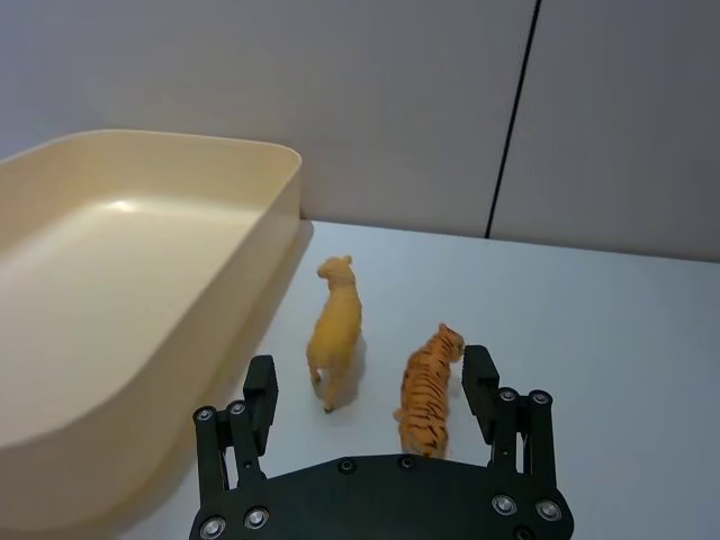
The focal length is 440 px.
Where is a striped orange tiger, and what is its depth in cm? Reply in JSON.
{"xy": [428, 387], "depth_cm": 23.1}
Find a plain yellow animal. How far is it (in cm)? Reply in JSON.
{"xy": [334, 333], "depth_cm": 25.8}
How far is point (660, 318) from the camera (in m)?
0.360
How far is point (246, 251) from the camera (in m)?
0.292
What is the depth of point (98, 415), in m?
0.178
